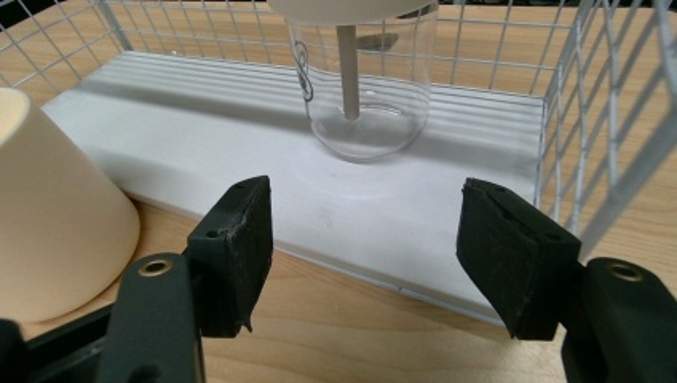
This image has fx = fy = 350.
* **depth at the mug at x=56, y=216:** 0.156 metres
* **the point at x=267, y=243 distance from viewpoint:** 0.096 metres
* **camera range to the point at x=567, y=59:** 0.200 metres
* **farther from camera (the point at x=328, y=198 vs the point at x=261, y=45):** the point at x=261, y=45
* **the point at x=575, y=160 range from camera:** 0.204 metres
